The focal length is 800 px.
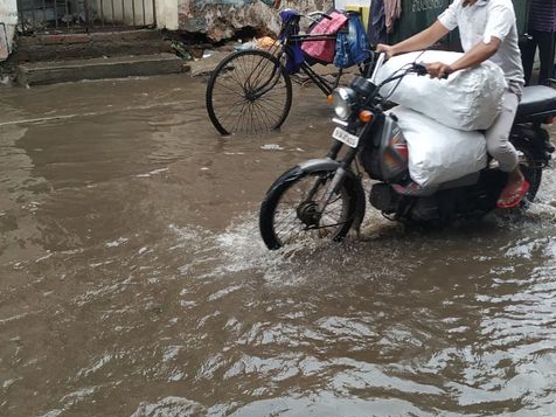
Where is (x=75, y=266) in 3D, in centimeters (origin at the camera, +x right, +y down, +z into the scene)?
(-117, 34, 480)

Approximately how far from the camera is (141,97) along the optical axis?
880cm

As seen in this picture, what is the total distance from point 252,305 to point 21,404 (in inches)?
51.7

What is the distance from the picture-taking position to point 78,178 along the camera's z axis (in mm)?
6292

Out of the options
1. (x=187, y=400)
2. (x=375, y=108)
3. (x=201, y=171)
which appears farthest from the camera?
(x=201, y=171)

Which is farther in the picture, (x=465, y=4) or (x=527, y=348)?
(x=465, y=4)

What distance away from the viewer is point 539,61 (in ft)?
33.0

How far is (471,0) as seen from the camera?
4857mm

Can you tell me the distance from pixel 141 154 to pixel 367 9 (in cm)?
283

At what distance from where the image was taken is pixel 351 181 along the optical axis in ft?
16.0

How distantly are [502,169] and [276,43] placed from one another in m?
3.12

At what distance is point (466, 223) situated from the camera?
5609 millimetres

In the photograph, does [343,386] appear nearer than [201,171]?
Yes

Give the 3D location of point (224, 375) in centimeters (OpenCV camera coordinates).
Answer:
(-24, 77, 375)

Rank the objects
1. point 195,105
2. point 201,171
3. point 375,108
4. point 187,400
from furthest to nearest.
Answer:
point 195,105
point 201,171
point 375,108
point 187,400

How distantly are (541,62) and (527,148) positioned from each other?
380 centimetres

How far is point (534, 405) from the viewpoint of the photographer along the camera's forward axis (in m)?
3.53

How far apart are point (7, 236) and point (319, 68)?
571 cm

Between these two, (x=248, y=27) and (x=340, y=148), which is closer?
(x=340, y=148)

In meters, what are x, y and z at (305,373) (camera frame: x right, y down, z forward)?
(0.13, 0.77, 3.79)

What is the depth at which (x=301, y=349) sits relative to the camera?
156 inches

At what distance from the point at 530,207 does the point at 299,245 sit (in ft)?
6.12

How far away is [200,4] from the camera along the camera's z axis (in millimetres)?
10942
